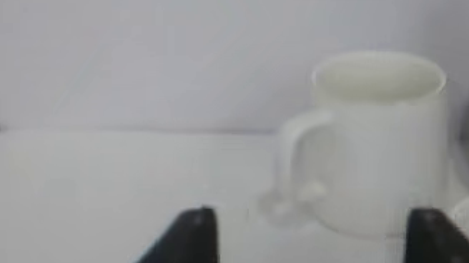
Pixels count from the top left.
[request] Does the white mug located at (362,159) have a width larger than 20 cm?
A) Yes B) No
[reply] B
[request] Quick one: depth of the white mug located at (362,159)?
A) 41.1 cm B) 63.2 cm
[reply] A
